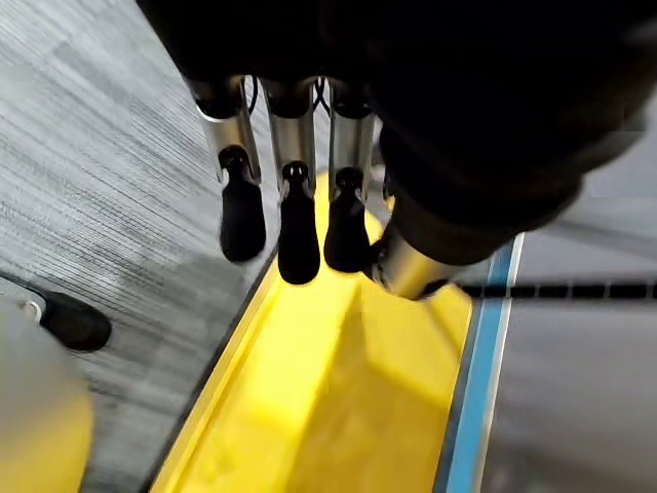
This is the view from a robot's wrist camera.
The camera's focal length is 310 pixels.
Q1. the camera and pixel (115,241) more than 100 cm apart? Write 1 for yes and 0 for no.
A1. 0

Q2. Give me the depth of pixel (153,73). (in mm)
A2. 563 mm

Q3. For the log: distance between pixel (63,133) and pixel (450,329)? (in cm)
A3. 73.6 cm

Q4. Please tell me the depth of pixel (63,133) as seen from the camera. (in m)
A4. 0.480 m

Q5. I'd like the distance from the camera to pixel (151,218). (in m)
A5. 0.535 m

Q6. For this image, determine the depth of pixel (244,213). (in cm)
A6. 12.1 cm

